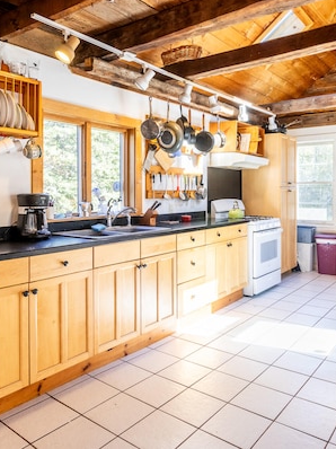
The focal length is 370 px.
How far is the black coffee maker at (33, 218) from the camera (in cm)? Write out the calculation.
Endpoints: (33, 193), (33, 238)
Physical size: about 31.2 cm
Size in pixels = 238 - 193 = 45 px
Depth = focal length * physical size / size in pixels = 370 * 31.2 / 45 = 256.5 cm
